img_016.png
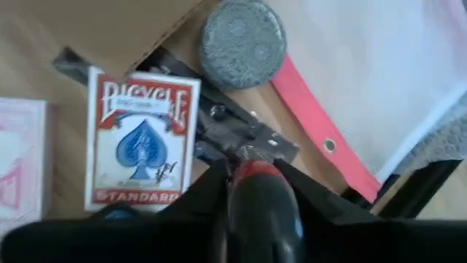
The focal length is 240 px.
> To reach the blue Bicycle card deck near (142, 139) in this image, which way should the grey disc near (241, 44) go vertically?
Down.
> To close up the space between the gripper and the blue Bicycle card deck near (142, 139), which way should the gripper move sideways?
Left.
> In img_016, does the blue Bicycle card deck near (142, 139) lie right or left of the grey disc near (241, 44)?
Left.
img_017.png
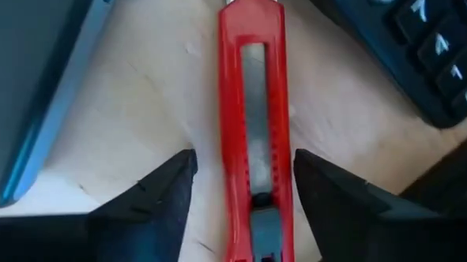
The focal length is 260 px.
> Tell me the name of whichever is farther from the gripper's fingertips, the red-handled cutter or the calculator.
The calculator.
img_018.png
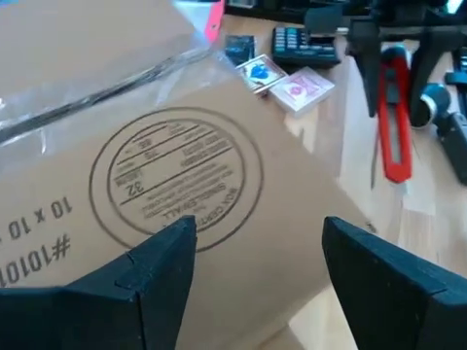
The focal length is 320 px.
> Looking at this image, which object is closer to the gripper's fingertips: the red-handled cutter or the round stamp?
The round stamp.
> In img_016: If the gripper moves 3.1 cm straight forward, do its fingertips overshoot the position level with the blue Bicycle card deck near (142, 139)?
No.
